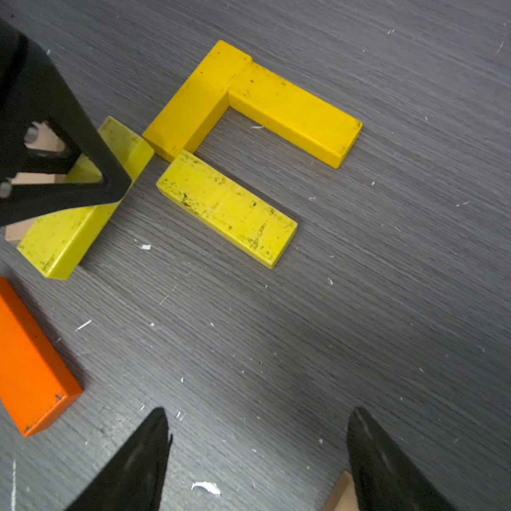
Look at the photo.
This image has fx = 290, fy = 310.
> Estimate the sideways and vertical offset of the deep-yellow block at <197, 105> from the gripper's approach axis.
left 0.049 metres and up 0.088 metres
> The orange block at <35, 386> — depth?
0.153 metres
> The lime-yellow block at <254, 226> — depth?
0.173 metres
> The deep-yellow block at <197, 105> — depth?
0.197 metres
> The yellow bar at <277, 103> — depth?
0.194 metres
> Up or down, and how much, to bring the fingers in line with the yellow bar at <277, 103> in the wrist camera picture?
up 0.089 metres
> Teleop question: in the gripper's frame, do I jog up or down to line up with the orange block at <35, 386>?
down
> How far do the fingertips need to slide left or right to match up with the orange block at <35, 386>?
left 0.125 metres
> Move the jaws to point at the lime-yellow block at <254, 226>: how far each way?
left 0.008 metres and up 0.027 metres
